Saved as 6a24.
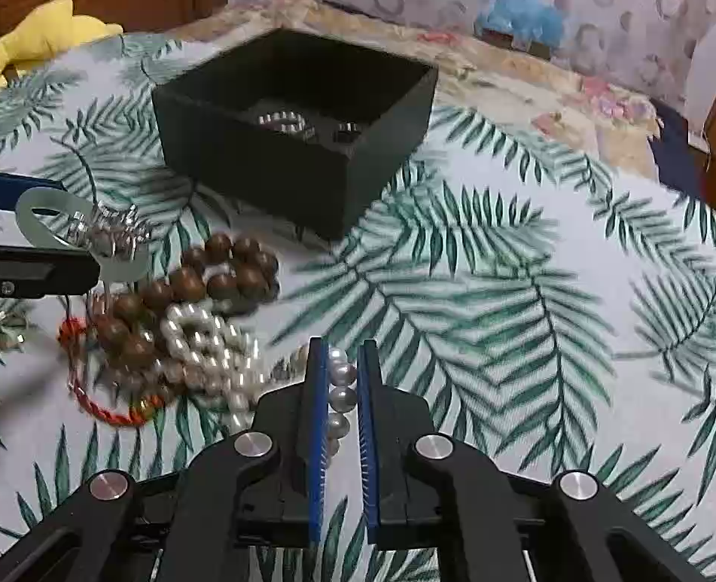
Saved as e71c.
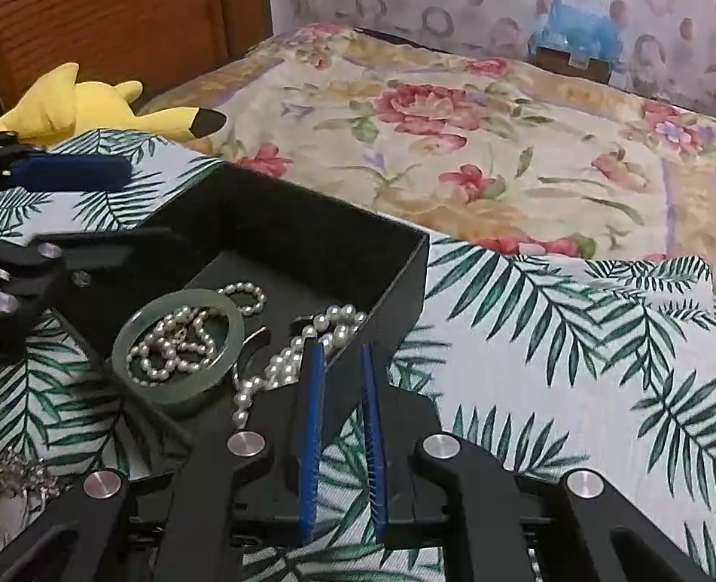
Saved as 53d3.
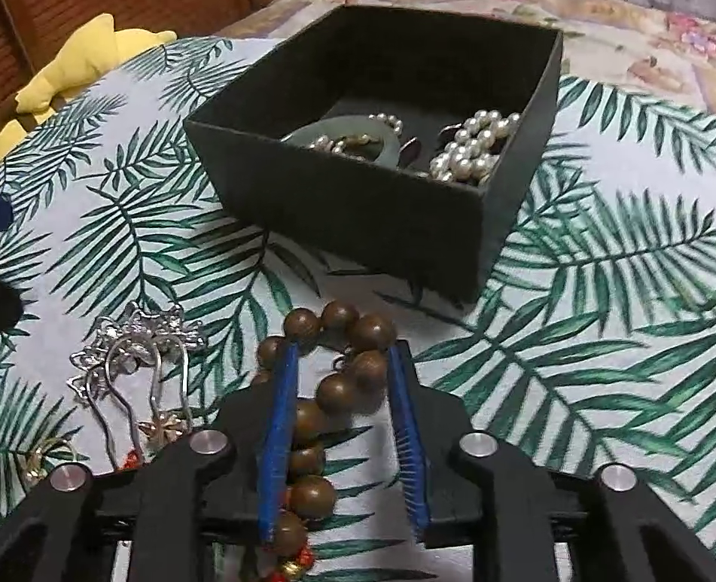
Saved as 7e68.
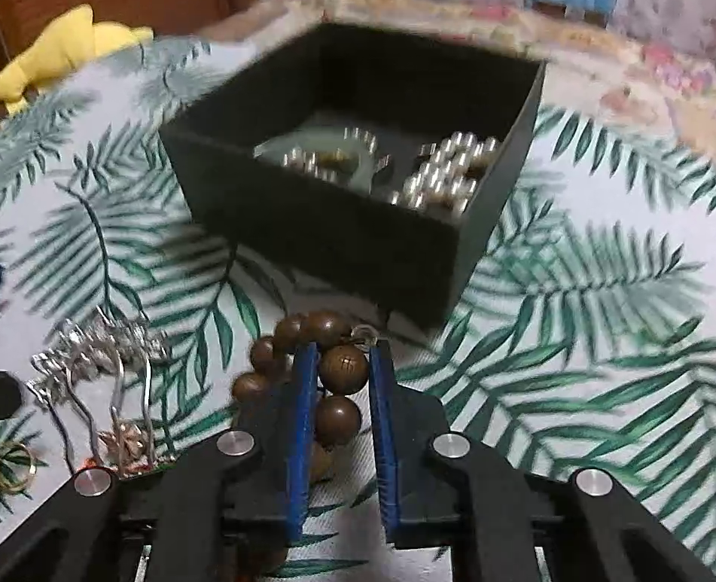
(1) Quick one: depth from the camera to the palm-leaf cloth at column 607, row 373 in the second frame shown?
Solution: I'd estimate 20.9 centimetres.
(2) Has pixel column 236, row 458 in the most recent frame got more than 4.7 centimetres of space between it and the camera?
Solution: Yes.
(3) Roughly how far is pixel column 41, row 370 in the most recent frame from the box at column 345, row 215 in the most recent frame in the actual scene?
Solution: The distance is about 14.4 centimetres.
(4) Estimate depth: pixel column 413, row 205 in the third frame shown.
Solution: I'd estimate 14.0 centimetres.
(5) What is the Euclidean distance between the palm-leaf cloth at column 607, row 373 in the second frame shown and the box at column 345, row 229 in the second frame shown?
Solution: Approximately 15.2 centimetres.
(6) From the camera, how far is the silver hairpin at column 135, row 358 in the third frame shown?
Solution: Depth: 17.3 centimetres.
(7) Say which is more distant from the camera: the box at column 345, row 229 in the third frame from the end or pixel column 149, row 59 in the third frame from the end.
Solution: Pixel column 149, row 59 in the third frame from the end lies farther out.
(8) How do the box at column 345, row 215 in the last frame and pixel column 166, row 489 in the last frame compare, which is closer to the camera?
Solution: Looks like pixel column 166, row 489 in the last frame.
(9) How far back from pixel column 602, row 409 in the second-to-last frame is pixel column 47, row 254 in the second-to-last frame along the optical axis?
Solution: Pixel column 47, row 254 in the second-to-last frame is farther by 8.9 centimetres.
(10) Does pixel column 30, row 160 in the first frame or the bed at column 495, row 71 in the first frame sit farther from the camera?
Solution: The bed at column 495, row 71 in the first frame.
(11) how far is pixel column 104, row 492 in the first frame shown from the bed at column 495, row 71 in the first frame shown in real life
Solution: Around 132.8 centimetres.
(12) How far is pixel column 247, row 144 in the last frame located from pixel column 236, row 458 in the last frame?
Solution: Roughly 17.9 centimetres.
